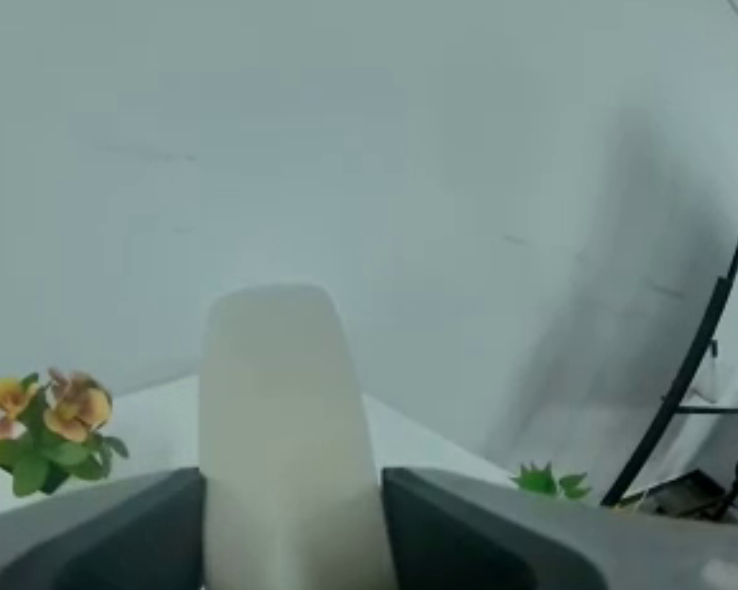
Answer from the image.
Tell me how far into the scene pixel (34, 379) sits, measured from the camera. 22.2 cm
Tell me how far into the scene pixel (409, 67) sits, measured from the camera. 60.1 cm
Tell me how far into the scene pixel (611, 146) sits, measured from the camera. 84.4 cm
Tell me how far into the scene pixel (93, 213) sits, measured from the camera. 48.4 cm
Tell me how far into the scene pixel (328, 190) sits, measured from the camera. 62.3 cm
